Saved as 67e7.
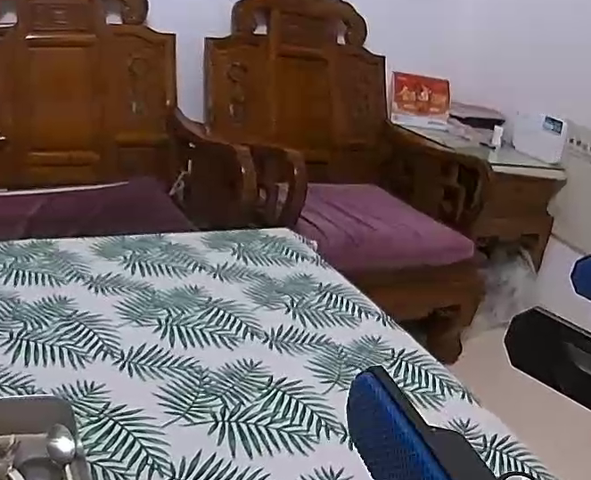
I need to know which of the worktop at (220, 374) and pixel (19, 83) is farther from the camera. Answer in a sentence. Between the worktop at (220, 374) and pixel (19, 83), the object deeper in the scene is pixel (19, 83).
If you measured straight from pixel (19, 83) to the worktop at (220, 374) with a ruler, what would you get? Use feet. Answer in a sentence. As the crow flies, pixel (19, 83) to the worktop at (220, 374) is 3.9 feet.
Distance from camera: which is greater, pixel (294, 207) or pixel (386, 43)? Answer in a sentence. Of pixel (294, 207) and pixel (386, 43), the one with the larger depth is pixel (386, 43).
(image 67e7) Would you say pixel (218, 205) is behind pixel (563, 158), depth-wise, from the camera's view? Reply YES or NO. NO.
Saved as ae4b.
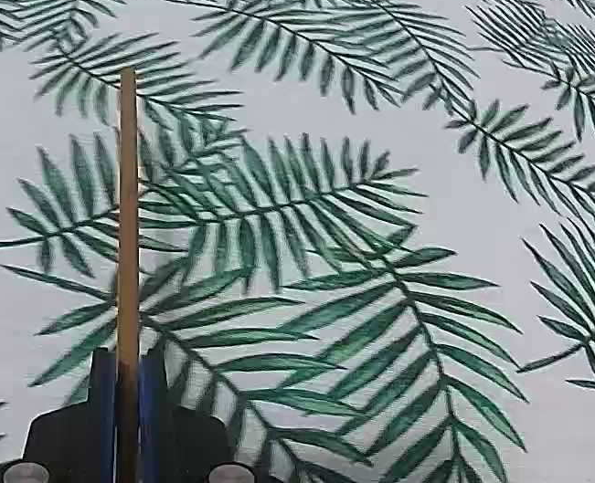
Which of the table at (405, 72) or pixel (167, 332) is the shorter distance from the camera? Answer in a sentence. Of the table at (405, 72) and pixel (167, 332), nearest the camera position is pixel (167, 332).
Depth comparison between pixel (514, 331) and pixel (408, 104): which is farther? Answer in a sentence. Between pixel (514, 331) and pixel (408, 104), the object deeper in the scene is pixel (408, 104).
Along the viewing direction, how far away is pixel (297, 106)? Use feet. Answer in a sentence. Pixel (297, 106) appears at a camera distance of 0.9 feet.
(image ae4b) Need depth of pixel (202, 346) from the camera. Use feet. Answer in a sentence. The distance between the lens and pixel (202, 346) is 0.6 feet.
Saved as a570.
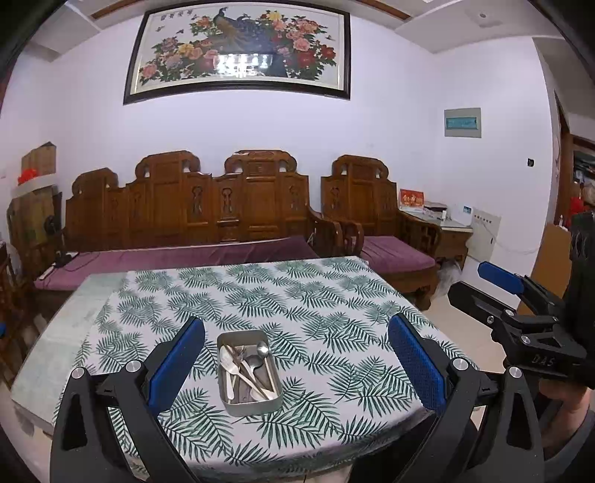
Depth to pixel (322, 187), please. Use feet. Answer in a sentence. From the viewpoint of this photo, pixel (322, 187) is 5.6 feet away.
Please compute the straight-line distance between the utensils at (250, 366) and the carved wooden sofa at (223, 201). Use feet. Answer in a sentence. distance from the utensils at (250, 366) to the carved wooden sofa at (223, 201) is roughly 4.3 feet
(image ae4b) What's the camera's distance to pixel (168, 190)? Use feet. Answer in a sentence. From the lens, pixel (168, 190) is about 0.7 feet away.
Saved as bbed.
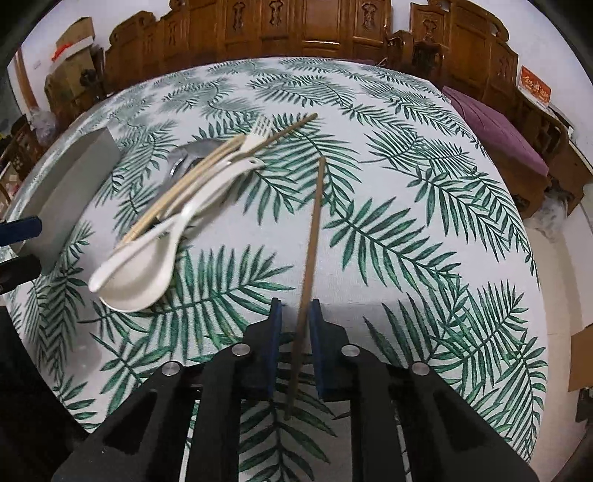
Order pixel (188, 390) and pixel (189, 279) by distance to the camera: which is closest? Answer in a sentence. Of pixel (188, 390) and pixel (189, 279), the lower depth value goes to pixel (188, 390).
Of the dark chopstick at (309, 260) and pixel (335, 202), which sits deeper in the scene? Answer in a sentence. Seen from the camera, of the dark chopstick at (309, 260) and pixel (335, 202) the further one is pixel (335, 202).
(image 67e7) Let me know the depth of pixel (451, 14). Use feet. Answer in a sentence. Seen from the camera, pixel (451, 14) lies at a depth of 7.0 feet.
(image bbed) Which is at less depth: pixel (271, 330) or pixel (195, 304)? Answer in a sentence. Between pixel (271, 330) and pixel (195, 304), the one closer to the camera is pixel (271, 330).
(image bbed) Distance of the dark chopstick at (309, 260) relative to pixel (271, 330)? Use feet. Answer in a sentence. Measured in 3D, the distance from pixel (271, 330) to the dark chopstick at (309, 260) is 0.2 feet.
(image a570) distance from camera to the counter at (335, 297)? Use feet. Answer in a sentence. The camera depth at the counter at (335, 297) is 2.6 feet.
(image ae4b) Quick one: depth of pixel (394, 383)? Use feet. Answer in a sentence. Looking through the camera, pixel (394, 383) is about 0.6 feet away.
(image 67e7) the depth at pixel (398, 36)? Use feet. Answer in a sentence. Pixel (398, 36) sits 6.7 feet from the camera.
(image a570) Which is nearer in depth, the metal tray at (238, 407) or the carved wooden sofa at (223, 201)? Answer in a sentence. Weighing the metal tray at (238, 407) against the carved wooden sofa at (223, 201) for camera distance, the nearer is the metal tray.
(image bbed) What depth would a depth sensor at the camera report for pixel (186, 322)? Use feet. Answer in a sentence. From the lens, pixel (186, 322) is about 0.4 feet away.
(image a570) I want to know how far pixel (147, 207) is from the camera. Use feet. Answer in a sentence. The camera depth at pixel (147, 207) is 4.6 feet.
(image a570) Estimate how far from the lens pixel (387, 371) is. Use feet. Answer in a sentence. From the lens, pixel (387, 371) is about 1.6 feet away.
